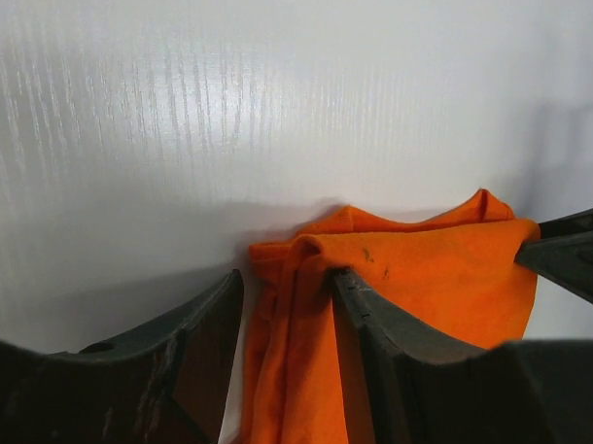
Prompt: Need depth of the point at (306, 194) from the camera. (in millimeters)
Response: 166 mm

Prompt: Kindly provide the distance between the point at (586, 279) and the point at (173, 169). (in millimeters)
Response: 261 mm

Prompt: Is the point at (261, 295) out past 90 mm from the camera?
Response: Yes

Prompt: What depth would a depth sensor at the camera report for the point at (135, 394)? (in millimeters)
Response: 64 mm

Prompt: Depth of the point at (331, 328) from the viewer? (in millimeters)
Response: 156 mm

